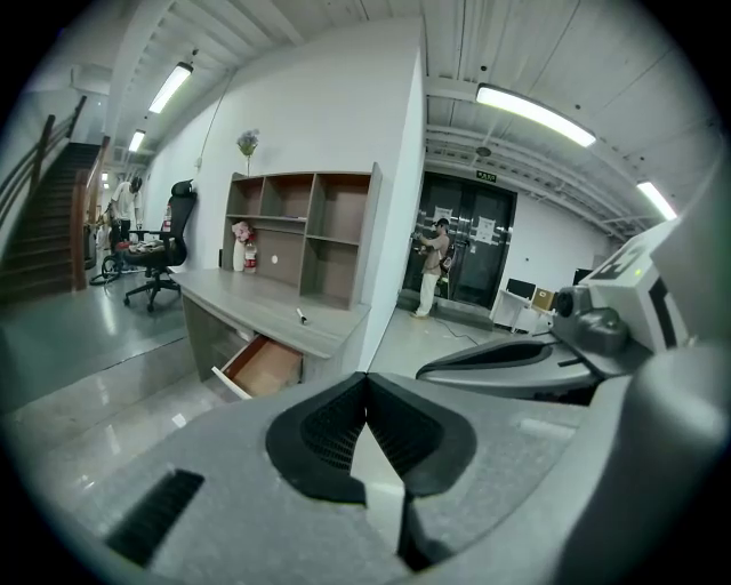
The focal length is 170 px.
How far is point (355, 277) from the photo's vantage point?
2.249 ft

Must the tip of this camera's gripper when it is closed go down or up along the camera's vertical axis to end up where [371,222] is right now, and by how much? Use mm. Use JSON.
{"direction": "up", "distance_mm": 343}

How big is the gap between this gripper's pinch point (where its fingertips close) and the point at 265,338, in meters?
0.584

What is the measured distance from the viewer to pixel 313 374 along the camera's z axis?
52.0 centimetres

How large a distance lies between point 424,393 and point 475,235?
12.498 ft

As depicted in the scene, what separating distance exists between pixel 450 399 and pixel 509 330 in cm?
422.4

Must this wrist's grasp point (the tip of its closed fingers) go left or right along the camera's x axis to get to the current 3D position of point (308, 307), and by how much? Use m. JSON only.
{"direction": "left", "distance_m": 0.234}

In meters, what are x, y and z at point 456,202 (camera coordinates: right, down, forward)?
(1.790, -1.743, 2.998)

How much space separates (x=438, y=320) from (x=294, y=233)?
2687mm

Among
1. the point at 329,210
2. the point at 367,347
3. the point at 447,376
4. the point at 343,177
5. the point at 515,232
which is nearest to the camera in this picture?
the point at 447,376

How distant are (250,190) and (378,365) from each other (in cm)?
167.7

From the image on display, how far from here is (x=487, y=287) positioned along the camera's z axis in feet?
10.233

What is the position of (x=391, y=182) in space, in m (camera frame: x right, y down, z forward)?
(0.111, -0.487, 0.700)

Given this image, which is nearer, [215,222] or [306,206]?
[306,206]

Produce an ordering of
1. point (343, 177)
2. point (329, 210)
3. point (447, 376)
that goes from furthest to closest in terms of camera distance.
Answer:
point (329, 210)
point (343, 177)
point (447, 376)

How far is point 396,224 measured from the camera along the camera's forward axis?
38.64 inches

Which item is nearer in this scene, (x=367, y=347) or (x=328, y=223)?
(x=328, y=223)

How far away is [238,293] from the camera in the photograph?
639 mm

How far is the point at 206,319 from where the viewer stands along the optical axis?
0.825 m

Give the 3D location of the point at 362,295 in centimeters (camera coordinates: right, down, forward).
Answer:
(-1.8, 2.6, 83.2)

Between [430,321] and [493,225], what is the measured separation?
92.52 inches

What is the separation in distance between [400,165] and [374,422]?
3.087 ft

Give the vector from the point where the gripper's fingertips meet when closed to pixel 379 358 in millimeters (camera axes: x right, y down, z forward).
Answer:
(120, 600, 1472)

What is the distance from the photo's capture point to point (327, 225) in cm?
81.6

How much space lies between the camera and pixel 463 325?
2.820 m

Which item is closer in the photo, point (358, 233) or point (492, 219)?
point (358, 233)

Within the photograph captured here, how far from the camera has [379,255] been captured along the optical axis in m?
0.776
